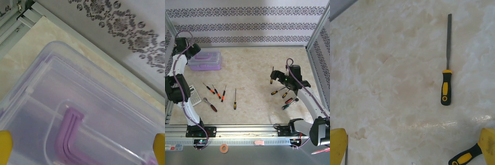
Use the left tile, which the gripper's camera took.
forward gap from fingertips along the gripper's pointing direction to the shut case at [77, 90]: 7.6 inches
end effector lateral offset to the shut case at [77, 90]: Left: 0.5 inches
